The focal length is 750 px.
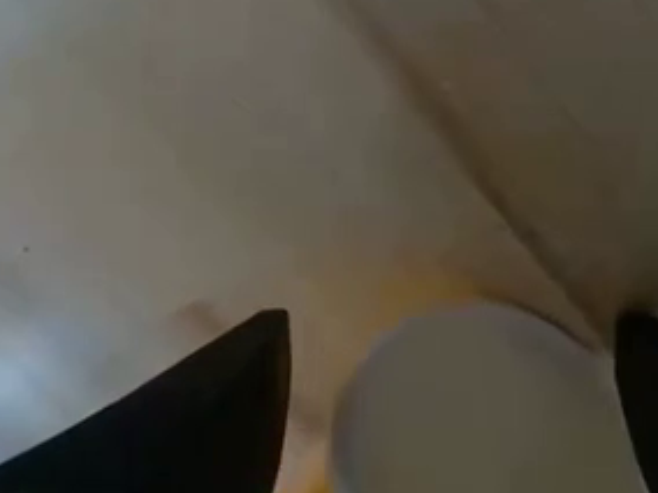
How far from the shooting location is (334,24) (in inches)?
3.26

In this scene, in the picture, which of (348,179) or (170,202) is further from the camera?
(170,202)

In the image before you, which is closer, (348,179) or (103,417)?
(103,417)

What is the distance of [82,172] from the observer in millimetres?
124

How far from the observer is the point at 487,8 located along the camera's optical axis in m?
0.07

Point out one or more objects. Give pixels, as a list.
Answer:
- white-capped bottle (483,471)

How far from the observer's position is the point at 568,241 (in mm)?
89

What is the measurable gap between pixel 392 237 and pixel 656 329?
3.7cm

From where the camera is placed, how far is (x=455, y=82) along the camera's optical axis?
0.266 ft

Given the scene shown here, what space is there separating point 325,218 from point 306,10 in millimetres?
32

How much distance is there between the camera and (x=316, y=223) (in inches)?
4.23

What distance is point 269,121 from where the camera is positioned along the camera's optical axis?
0.10 m

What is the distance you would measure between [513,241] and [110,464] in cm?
5.4

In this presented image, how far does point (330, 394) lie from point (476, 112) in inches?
2.83

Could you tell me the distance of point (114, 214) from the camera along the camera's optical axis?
128 millimetres

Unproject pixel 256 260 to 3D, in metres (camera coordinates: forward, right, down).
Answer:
(0.120, -0.011, 0.002)

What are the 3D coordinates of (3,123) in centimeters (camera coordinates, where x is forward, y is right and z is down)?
(12.4, -5.1, -2.0)

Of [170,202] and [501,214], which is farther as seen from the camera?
[170,202]
